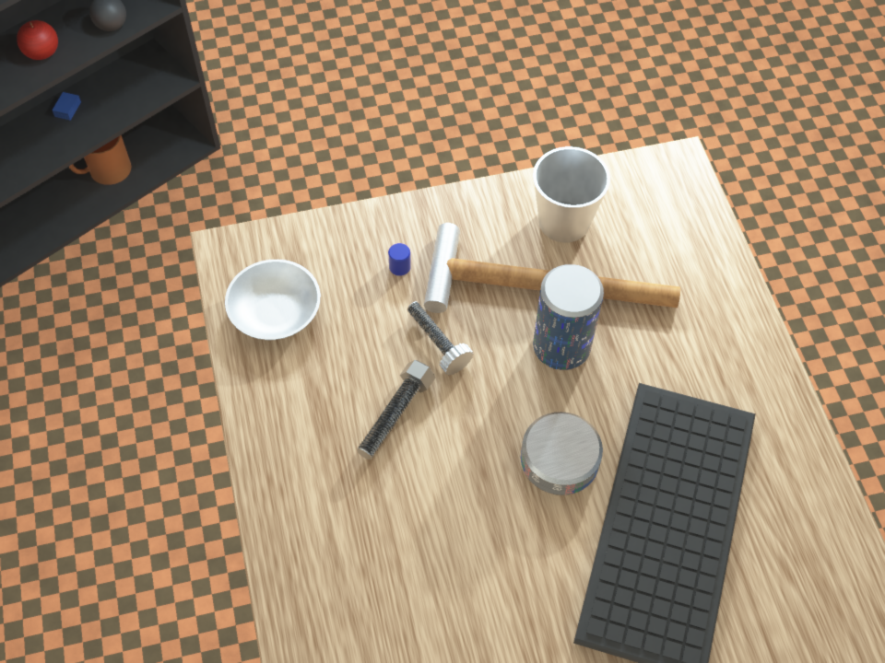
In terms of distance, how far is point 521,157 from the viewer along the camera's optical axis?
264.4 cm

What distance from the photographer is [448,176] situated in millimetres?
2616

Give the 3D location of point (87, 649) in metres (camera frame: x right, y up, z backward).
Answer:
(-0.625, -0.561, -2.068)

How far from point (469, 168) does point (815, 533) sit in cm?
155.3

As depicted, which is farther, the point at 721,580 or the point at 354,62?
the point at 354,62

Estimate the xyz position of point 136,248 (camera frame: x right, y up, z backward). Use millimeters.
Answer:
(-653, 178, -2510)

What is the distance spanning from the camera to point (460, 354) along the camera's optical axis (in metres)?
1.289

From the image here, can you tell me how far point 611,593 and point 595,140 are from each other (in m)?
1.664

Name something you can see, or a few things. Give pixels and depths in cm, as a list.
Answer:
- bowl (272, 299): 136.3 cm

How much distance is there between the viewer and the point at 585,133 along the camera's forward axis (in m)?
2.683

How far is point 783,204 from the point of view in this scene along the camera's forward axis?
2582mm

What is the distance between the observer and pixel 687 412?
4.189ft

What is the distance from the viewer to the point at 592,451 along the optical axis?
1.232m

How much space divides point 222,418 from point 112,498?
102.7 cm

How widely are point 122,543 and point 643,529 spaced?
126.4 cm

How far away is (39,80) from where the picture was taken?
2178 millimetres

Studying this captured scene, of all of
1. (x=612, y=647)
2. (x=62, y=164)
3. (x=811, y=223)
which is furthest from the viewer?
(x=811, y=223)

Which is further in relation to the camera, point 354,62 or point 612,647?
point 354,62
